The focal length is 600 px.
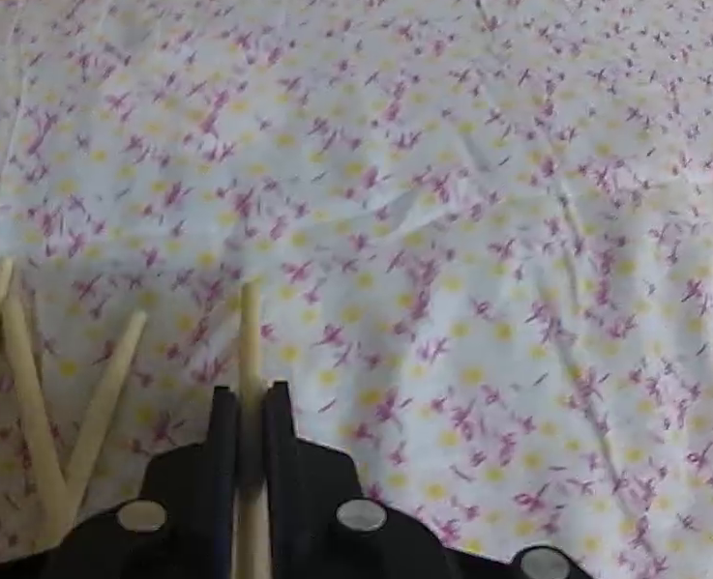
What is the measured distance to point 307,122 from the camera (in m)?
0.17

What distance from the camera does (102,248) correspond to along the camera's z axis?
151 millimetres

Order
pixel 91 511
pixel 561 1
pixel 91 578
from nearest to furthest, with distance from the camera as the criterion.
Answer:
1. pixel 91 578
2. pixel 91 511
3. pixel 561 1

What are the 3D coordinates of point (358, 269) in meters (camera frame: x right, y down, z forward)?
(0.001, -0.005, 0.155)

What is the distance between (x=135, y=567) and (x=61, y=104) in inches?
6.13

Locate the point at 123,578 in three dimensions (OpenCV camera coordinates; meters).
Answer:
(-0.028, 0.038, 0.067)

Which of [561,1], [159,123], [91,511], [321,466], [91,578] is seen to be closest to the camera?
[91,578]

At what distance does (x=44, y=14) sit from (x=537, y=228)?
7.65 inches

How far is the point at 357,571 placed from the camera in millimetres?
78

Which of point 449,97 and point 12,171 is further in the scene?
point 449,97

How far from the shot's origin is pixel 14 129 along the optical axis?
0.17 metres

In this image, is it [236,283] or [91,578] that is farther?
[236,283]

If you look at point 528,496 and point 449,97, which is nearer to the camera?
point 528,496

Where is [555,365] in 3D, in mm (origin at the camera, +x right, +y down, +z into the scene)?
(52, 20, 148)

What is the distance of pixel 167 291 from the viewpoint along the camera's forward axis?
148 millimetres

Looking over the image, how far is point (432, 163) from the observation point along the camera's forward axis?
17.2 cm

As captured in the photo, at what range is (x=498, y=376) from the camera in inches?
5.75

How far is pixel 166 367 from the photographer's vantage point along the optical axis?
13.9cm

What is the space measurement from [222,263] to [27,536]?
8.6cm

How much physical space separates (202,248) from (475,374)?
0.255 feet

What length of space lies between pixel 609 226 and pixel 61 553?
16.1 cm

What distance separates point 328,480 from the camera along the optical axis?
95mm

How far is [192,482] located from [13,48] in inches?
7.14
